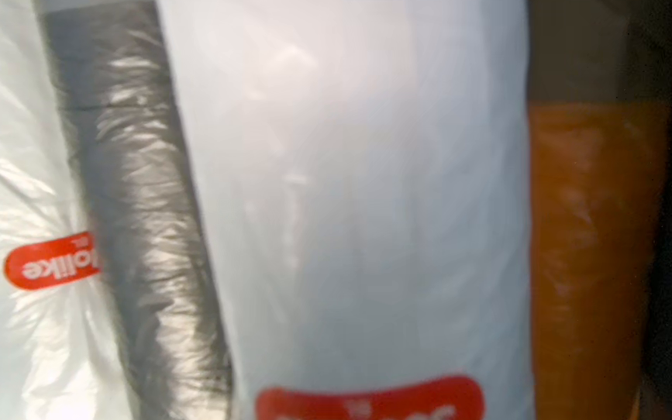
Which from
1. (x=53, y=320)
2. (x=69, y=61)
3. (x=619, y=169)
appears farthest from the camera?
(x=53, y=320)

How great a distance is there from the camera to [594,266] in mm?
83

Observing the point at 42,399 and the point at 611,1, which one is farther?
the point at 42,399

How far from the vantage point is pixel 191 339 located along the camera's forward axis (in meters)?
0.124

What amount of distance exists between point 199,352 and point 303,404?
0.220 feet

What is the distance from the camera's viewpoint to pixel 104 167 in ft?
0.389

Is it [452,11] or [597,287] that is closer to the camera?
[452,11]

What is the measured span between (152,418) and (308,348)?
85 millimetres

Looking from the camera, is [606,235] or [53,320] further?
[53,320]

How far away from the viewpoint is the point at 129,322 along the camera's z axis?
0.127m

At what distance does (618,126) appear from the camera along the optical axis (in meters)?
0.076

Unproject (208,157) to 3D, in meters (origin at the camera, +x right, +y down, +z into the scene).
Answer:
(-0.014, -0.006, 0.065)

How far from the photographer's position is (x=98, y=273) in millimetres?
138

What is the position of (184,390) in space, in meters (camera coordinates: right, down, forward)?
(-0.032, 0.037, 0.126)

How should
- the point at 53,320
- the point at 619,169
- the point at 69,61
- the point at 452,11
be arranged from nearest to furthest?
1. the point at 452,11
2. the point at 619,169
3. the point at 69,61
4. the point at 53,320

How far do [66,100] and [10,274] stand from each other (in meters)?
0.040

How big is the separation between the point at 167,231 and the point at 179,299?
0.014 m

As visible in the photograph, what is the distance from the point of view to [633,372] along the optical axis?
0.093m

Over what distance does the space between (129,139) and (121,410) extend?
6.8 centimetres

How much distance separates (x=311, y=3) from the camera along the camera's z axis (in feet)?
0.178

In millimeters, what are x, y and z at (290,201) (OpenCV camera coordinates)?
(-4, -1, 59)

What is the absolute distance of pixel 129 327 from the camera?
12.7 cm
